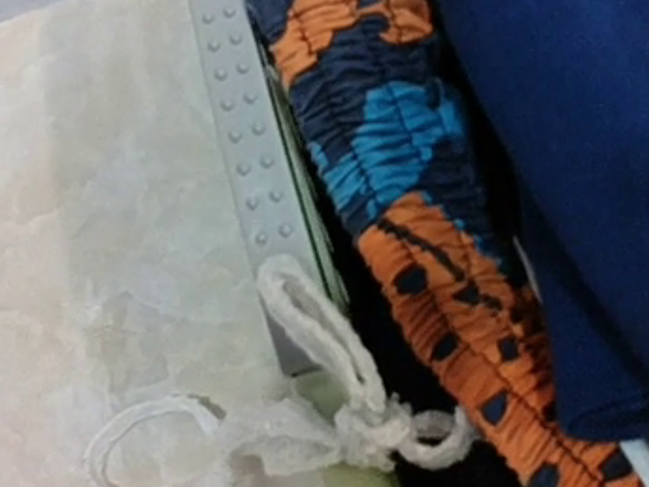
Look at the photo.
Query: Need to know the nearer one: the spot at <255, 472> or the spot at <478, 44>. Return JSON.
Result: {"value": "spot at <478, 44>"}
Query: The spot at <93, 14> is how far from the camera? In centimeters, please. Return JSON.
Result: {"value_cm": 21.4}
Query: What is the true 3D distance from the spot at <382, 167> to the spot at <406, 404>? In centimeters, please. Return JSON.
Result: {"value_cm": 3.9}
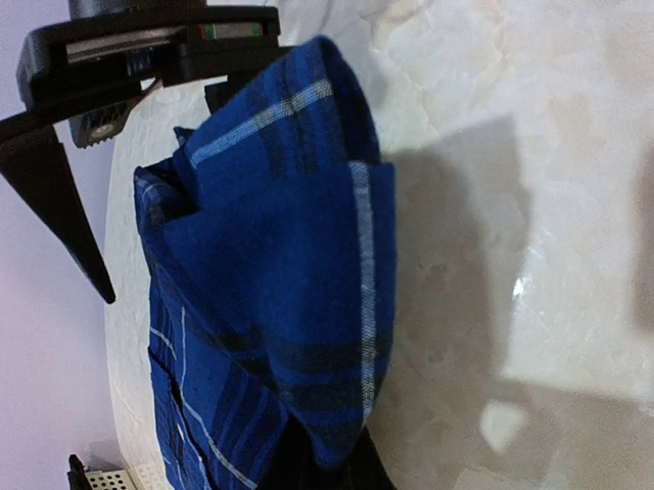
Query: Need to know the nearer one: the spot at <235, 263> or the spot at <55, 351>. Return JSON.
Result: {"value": "spot at <235, 263>"}
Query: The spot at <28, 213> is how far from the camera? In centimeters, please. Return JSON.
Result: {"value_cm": 40.0}
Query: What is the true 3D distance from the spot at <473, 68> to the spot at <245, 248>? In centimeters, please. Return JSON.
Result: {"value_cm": 10.5}
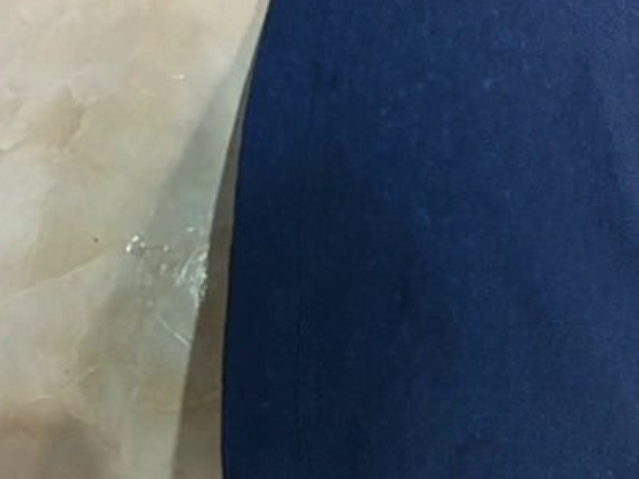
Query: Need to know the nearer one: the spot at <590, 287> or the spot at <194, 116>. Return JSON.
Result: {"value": "spot at <194, 116>"}
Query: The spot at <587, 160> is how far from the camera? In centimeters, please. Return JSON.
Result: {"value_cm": 20.3}
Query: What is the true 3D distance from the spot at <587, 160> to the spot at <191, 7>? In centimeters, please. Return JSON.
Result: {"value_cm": 15.8}
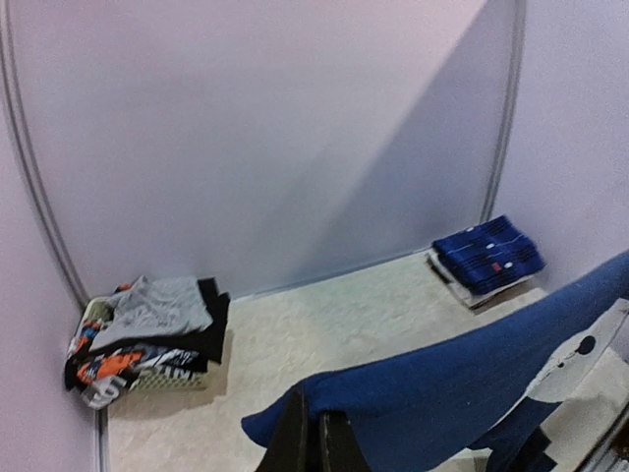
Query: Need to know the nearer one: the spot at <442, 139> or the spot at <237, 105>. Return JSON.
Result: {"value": "spot at <237, 105>"}
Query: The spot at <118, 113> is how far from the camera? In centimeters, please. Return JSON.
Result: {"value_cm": 50.4}
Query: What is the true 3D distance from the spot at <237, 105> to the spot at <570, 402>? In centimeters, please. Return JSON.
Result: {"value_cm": 90.3}
